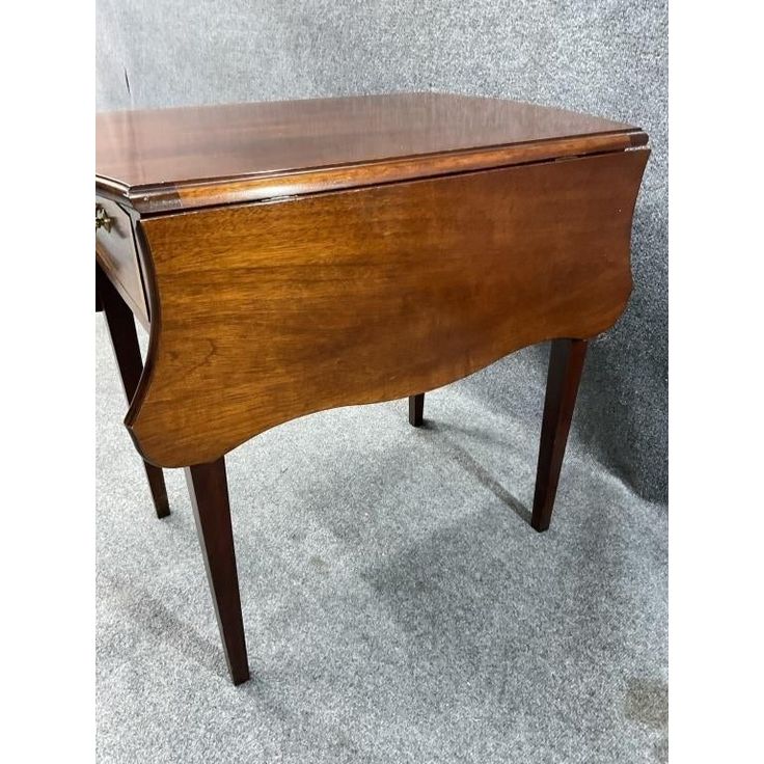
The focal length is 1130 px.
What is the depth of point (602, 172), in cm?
160.0
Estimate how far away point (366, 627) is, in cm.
181.9
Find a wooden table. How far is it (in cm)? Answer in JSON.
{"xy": [349, 272], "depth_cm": 144.1}
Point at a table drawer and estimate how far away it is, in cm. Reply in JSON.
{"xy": [120, 255], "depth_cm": 146.0}
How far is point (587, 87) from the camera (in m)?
1.947
